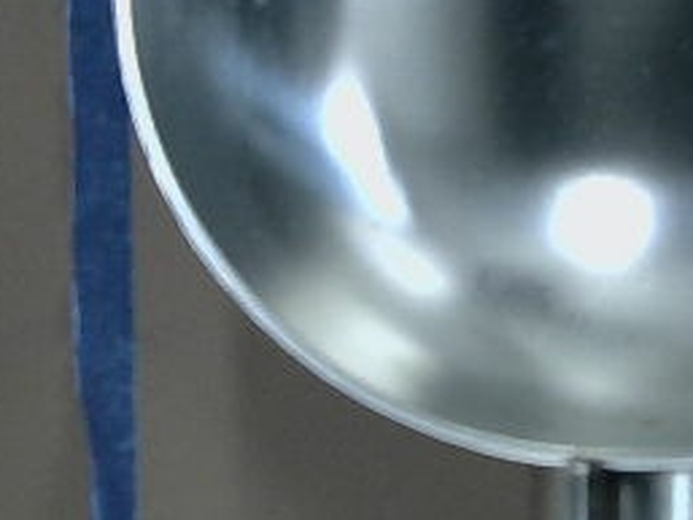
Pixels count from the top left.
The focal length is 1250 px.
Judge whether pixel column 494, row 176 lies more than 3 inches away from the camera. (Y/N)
Y.
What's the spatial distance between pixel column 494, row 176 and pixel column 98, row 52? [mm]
87
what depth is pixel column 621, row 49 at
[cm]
14.6
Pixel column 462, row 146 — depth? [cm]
14.4
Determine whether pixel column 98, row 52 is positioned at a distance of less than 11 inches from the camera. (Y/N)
Y.
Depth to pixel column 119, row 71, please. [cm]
20.6
